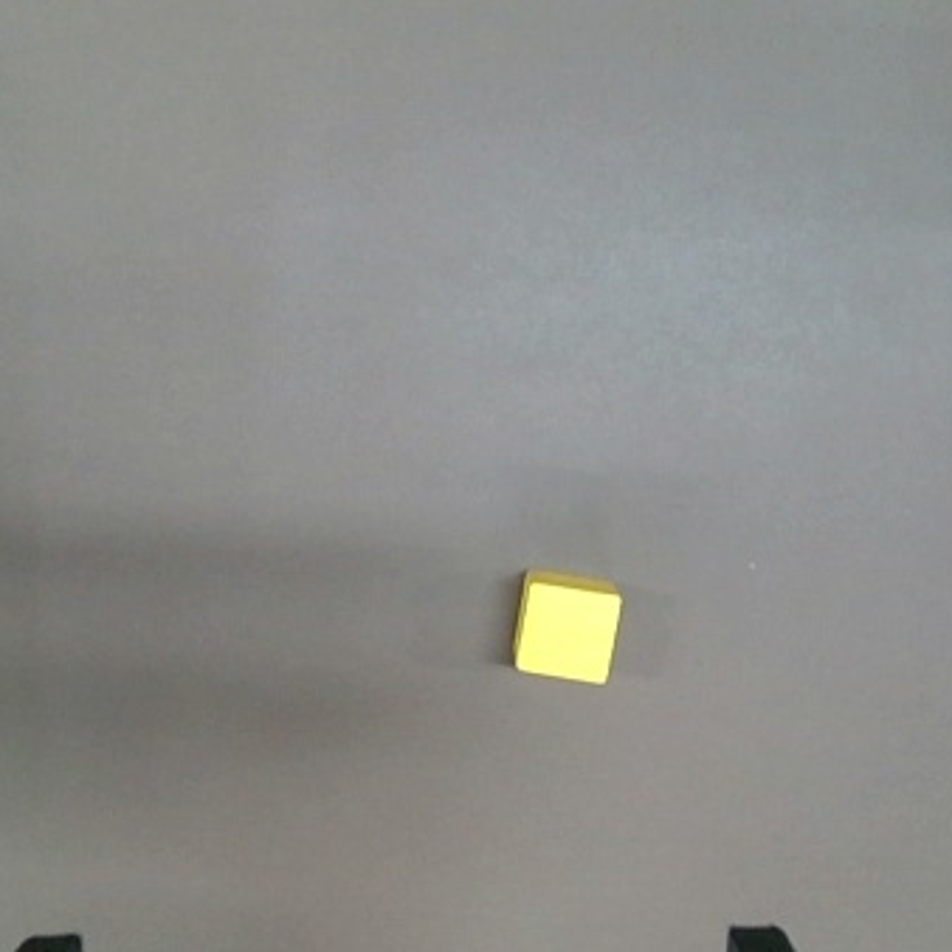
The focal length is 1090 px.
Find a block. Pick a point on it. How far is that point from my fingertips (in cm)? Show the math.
Where the fingertips would meet: pixel (408, 950), depth: about 16.4 cm
Block: pixel (570, 629), depth: about 58.6 cm
Forward = object depth - fingertip depth = 58.6 - 16.4 = 42.2 cm
Right of the fingertips: about 5.9 cm
Down from the fingertips: about -1.9 cm
Straight-line distance = sqrt(forward^2 + right^2 + down^2) = sqrt(42.2^2 + 5.9^2 + (-1.9)^2) = 42.7 cm
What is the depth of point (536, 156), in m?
0.593
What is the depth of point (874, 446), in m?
0.614
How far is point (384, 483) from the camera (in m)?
0.620
